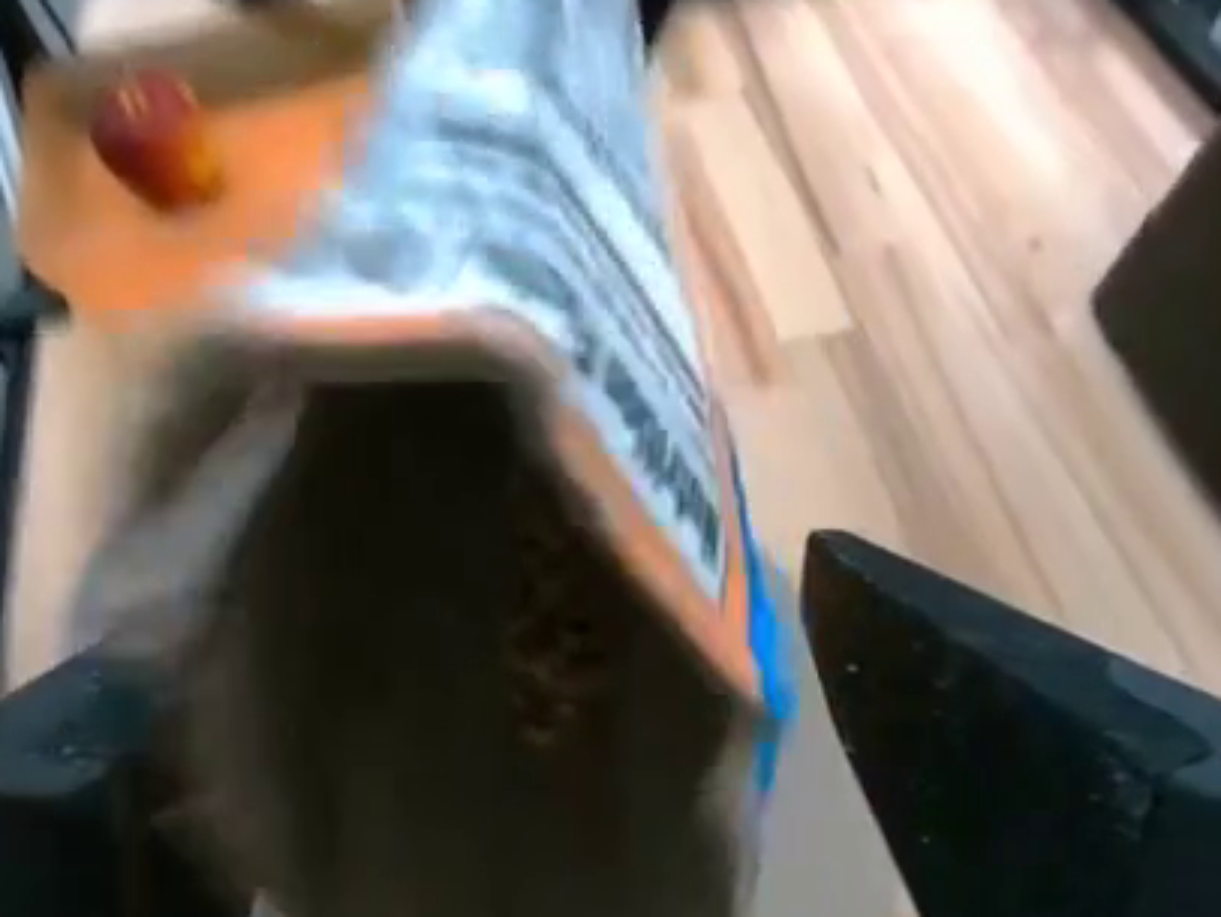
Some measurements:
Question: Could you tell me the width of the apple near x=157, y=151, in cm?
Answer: 6.8

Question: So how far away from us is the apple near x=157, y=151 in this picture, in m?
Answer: 0.594

